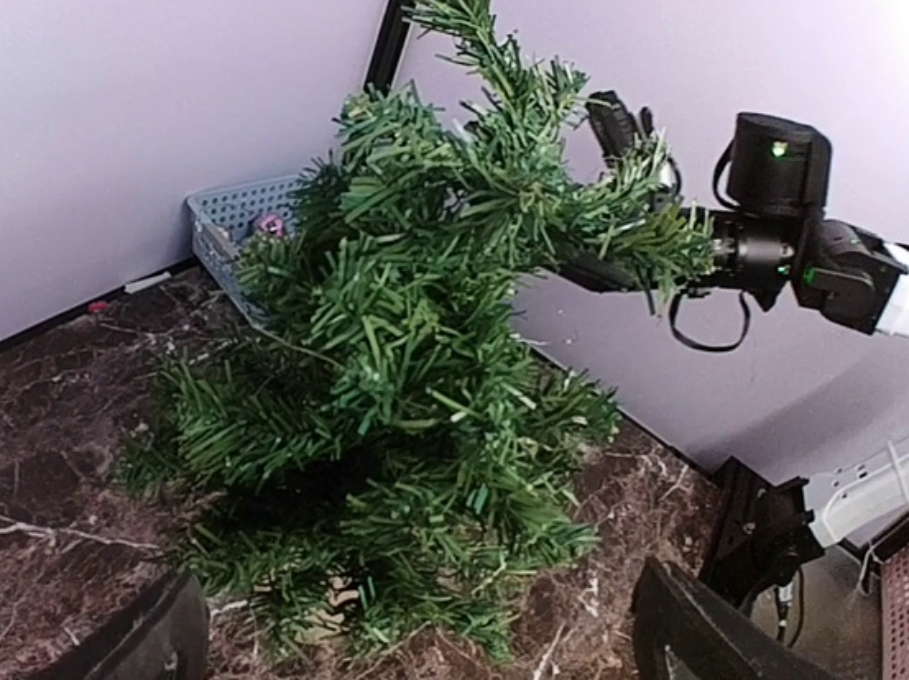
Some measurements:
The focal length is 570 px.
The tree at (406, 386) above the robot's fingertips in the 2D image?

Yes.

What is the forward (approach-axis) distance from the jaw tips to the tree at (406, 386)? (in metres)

Estimated 0.091m.

